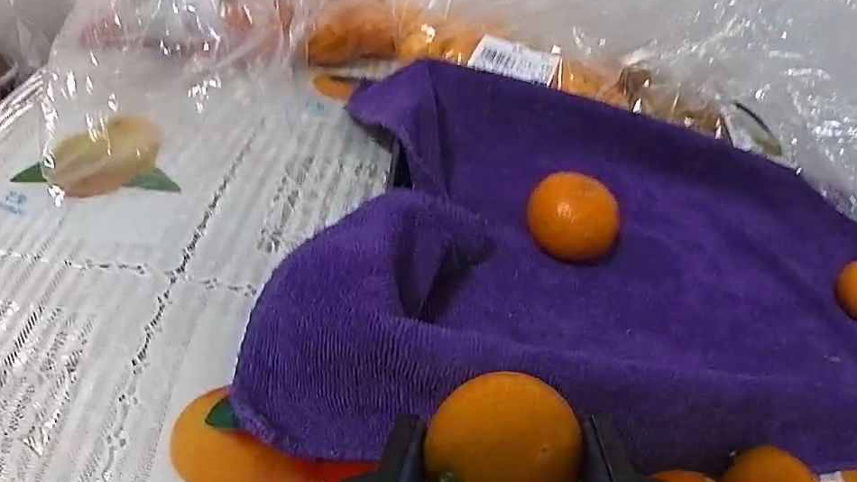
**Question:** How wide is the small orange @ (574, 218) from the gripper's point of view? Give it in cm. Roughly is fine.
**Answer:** ~4 centimetres

